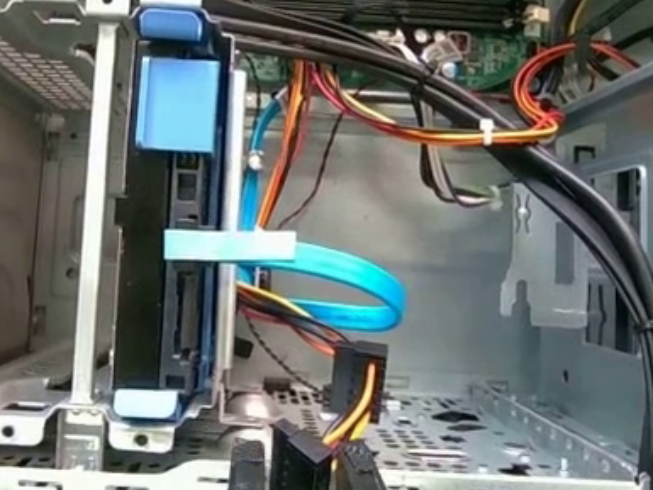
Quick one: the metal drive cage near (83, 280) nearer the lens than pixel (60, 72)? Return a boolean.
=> True
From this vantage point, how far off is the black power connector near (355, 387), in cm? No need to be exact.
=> Roughly 20 centimeters
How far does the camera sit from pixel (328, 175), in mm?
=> Roughly 347 millimeters
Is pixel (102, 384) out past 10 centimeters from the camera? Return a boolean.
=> True
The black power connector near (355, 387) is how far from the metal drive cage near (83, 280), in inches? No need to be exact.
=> Roughly 3 inches
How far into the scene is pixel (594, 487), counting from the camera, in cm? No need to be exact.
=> Roughly 18 centimeters
